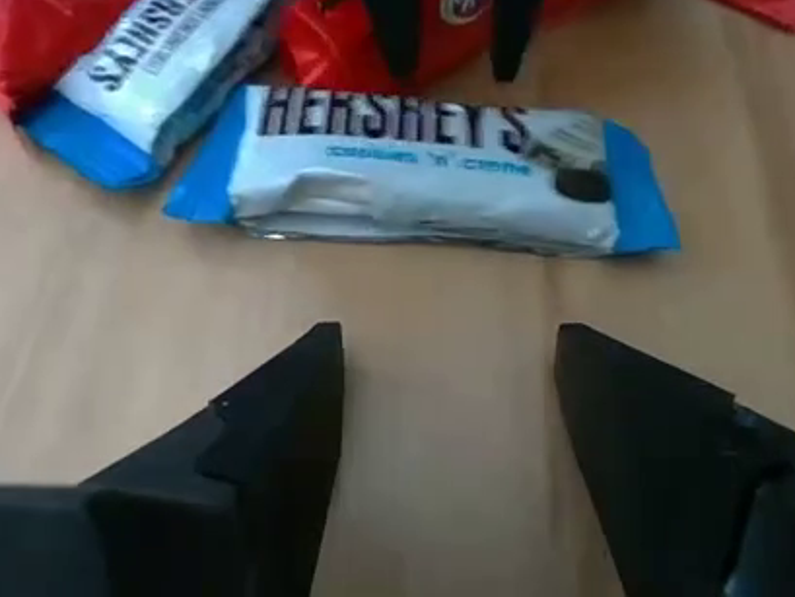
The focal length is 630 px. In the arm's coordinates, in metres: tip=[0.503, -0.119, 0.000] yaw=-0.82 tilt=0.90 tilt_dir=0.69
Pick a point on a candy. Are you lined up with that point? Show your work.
Candy: pixel (331, 166)
Where the gripper would land if lowered vertically: (451, 362)
Gap right in the picture ≈ -0.022 m
Gap up in the picture ≈ 0.030 m
Picture right, in the arm's axes = (cos(yaw), sin(yaw)) = (cos(-0.82), sin(-0.82)) = (0.682, -0.731)
Picture up, in the arm's axes = (-sin(yaw), cos(yaw)) = (0.731, 0.682)
Move = gap right · picture right + gap up · picture up = -0.022 · (0.682, -0.731) + 0.030 · (0.731, 0.682) = (0.007, 0.037) m
Goal = tip + move = (0.503, -0.119) + (0.007, 0.037) = (0.510, -0.082) m
Distance to move = √(0.007² + 0.037²) = 0.038 m
Lined up (within 0.02 m)? 0.038 ≥ 0.02, so no
